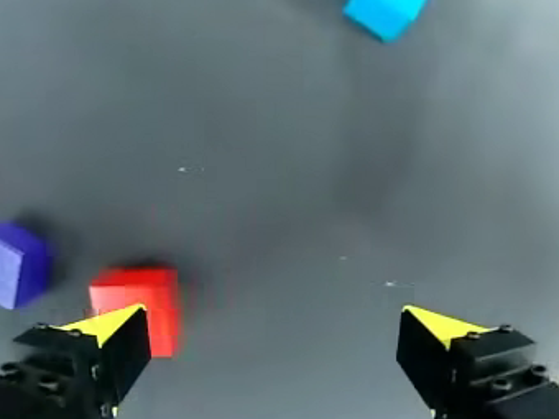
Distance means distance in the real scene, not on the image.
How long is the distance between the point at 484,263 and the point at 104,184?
21.2 cm

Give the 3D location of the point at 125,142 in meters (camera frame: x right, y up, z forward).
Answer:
(-0.071, 0.030, 0.146)

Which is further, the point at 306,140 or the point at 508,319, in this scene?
the point at 508,319

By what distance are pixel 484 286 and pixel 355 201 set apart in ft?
0.34

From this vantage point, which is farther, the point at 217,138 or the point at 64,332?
the point at 217,138

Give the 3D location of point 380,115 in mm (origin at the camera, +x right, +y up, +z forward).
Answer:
(52, 47, 166)

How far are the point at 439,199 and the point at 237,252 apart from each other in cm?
11.0

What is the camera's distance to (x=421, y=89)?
0.17 meters

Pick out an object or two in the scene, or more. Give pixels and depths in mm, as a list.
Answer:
- smooth red cube [161,290]: 126 mm

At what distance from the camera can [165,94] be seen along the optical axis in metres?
0.15

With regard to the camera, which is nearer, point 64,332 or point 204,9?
point 64,332

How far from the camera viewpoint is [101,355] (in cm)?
7.2

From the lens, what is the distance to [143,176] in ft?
0.49

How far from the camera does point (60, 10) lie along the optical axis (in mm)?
135

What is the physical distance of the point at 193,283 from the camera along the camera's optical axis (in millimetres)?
154

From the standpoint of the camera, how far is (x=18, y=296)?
0.379 ft

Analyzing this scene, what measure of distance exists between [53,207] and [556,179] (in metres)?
0.31

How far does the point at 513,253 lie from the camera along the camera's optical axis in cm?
18.5
